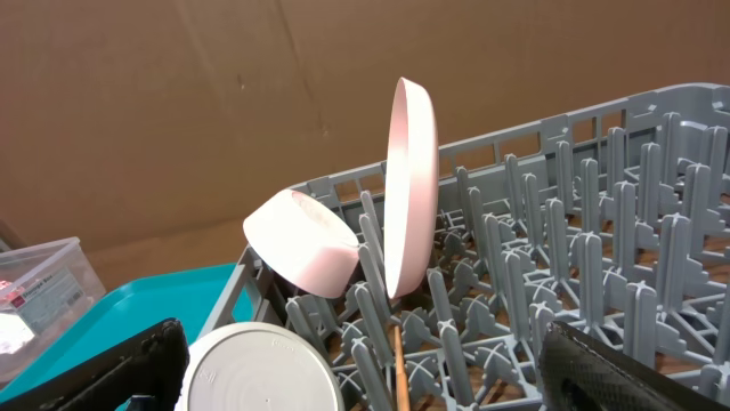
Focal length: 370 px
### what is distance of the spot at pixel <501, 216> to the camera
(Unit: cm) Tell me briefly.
It's roughly 42.6 centimeters from the lens.

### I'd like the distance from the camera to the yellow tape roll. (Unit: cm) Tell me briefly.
I don't see a yellow tape roll.

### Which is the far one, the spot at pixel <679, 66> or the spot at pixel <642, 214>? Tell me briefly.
The spot at pixel <679, 66> is more distant.

